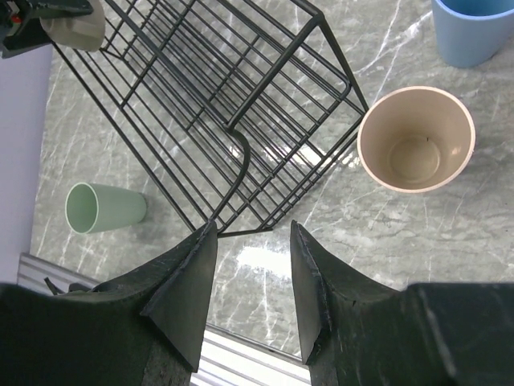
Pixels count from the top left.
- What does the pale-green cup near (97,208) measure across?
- roughly 6.7 cm
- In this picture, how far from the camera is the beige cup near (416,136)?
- It's roughly 36.5 cm from the lens.
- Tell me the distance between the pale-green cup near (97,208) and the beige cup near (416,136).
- Approximately 43.4 cm.
